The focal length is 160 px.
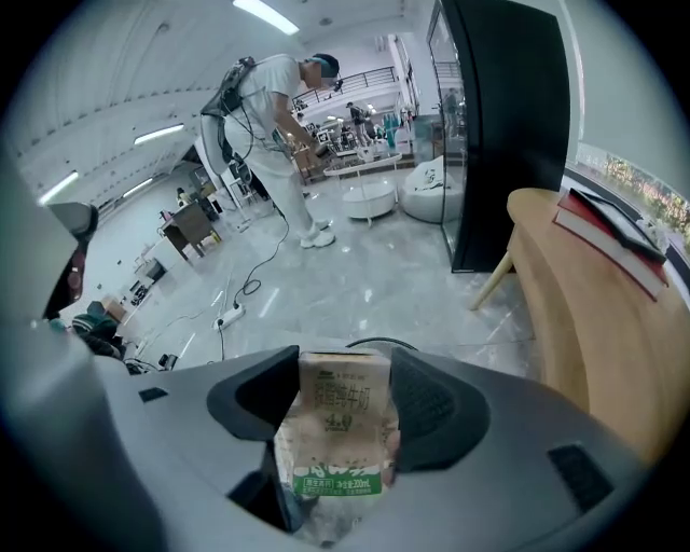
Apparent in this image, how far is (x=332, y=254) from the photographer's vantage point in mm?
1049

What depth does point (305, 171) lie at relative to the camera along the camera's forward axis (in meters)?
3.232

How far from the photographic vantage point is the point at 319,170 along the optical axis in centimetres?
315.5

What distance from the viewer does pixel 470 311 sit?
0.535 meters

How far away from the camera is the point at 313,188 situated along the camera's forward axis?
2.900 metres

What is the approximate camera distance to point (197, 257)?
2.085m

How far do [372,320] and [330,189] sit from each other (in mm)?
2402

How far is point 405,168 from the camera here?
2.462m

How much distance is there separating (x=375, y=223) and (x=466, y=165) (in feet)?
2.704

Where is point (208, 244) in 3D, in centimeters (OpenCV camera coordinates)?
(-239.9, -50.2, 237.4)

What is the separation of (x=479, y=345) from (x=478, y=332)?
0.162 ft

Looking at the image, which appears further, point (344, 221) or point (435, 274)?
point (344, 221)

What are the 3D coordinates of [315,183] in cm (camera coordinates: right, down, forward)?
(-61.8, -186.8, 316.2)

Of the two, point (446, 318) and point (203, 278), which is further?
point (203, 278)

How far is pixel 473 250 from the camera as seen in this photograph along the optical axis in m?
0.567

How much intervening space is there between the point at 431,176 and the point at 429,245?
0.799 meters

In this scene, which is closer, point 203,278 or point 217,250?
point 203,278
